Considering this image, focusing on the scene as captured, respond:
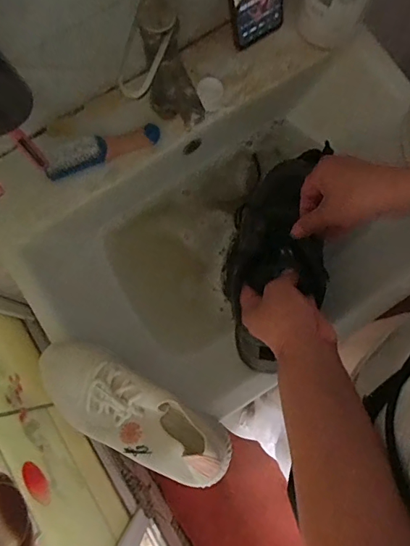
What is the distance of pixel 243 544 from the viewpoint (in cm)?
128.5

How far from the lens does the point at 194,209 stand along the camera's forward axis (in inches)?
27.52

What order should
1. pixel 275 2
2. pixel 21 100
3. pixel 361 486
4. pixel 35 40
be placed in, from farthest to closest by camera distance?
pixel 275 2
pixel 35 40
pixel 21 100
pixel 361 486

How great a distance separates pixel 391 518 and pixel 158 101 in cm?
54.4

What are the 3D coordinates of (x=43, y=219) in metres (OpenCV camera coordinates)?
(-0.218, -0.073, 0.581)

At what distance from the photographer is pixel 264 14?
59.6 centimetres

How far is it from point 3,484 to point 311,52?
0.768m

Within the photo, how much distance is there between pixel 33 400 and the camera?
85.6cm

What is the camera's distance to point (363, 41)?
0.590 meters

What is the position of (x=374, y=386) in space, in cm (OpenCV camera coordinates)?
(15.4, 10.3, 39.1)

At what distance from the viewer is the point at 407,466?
0.285 meters

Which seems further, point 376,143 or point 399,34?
point 399,34

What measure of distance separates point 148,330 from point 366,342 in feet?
1.141

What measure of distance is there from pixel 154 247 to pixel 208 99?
231 millimetres

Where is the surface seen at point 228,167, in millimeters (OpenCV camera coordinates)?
(38, -172, 699)

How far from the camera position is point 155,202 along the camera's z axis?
70.3cm

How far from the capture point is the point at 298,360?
1.186ft

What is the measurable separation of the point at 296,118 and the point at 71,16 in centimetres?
37.1

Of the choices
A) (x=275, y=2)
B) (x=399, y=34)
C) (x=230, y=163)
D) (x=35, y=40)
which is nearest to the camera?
(x=35, y=40)

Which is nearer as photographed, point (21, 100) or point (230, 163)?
point (21, 100)

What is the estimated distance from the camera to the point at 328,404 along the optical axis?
336mm

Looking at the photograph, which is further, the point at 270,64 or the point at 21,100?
the point at 270,64

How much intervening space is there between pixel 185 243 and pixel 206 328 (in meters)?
0.136
